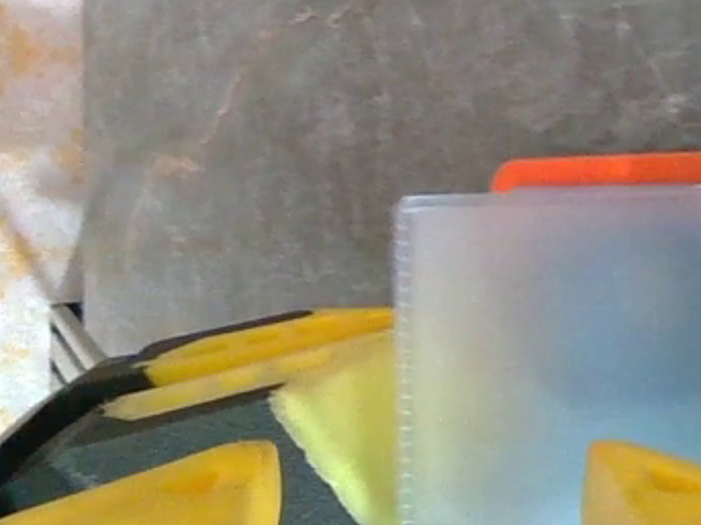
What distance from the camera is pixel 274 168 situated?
262 mm

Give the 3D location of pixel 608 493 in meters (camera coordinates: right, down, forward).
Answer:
(0.027, 0.024, 0.082)

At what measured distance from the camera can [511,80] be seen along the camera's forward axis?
6.28 inches

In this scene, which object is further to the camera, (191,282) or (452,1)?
(191,282)

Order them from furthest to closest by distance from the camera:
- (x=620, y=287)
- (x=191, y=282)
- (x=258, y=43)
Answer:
(x=191, y=282) → (x=258, y=43) → (x=620, y=287)

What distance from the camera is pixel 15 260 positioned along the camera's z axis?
582mm

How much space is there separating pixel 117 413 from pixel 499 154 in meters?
0.088

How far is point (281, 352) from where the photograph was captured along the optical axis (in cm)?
16.2

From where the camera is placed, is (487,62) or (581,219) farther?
(487,62)

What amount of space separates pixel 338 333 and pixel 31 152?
1.532ft

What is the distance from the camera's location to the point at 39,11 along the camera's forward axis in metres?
0.549

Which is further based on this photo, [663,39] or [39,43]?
[39,43]

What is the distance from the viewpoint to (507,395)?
0.112 meters

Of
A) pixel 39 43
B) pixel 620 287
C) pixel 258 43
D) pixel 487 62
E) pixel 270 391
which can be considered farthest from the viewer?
pixel 39 43

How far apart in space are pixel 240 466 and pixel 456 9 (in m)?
0.121

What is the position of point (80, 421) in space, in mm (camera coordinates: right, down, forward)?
(-46, 27, 147)

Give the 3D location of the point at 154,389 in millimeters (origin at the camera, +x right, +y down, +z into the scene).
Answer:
(-36, 23, 154)

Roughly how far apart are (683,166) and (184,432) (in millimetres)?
90

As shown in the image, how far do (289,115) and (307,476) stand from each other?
14.4 centimetres

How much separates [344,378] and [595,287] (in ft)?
0.151

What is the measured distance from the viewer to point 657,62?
128mm

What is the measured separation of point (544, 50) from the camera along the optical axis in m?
0.150

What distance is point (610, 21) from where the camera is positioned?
13.6 centimetres
